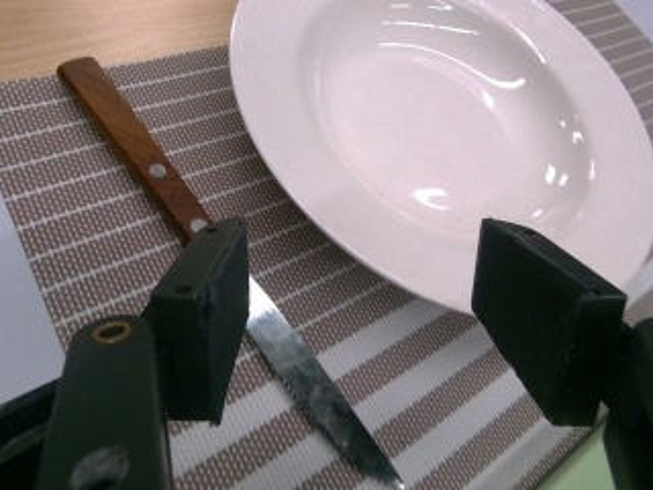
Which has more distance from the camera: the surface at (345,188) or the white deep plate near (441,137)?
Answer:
That would be the white deep plate near (441,137).
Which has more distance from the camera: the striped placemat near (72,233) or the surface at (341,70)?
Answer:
That would be the surface at (341,70).
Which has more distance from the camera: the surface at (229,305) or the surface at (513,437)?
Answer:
That would be the surface at (513,437).
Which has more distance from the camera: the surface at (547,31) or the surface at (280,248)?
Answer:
That would be the surface at (547,31).
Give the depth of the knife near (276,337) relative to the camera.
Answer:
Roughly 16.3 centimeters from the viewpoint.
